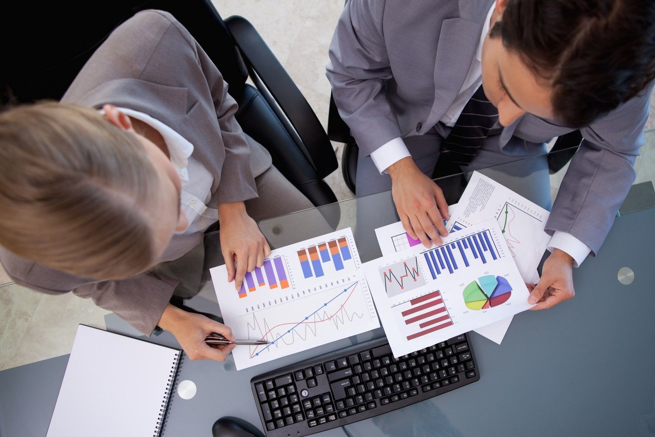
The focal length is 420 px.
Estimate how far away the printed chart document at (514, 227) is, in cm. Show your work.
Edge pixels: (458, 201), (545, 251)
True size ≈ 22.1 cm
Size in pixels = √((545 - 458)² + (251 - 201)²) = 100 px
Depth = focal length · true size / size in pixels = 420 · 22.1 / 100 = 92.8 cm
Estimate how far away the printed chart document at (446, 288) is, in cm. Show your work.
Edge pixels: (376, 311), (514, 264)
True size ≈ 30.7 cm
Size in pixels = √((514 - 376)² + (311 - 264)²) = 146 px
Depth = focal length · true size / size in pixels = 420 · 30.7 / 146 = 88.3 cm
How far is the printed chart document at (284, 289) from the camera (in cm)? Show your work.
Edge pixels: (223, 320), (365, 277)
True size ≈ 30.9 cm
Size in pixels = √((365 - 223)² + (320 - 277)²) = 148 px
Depth = focal length · true size / size in pixels = 420 · 30.9 / 148 = 87.7 cm
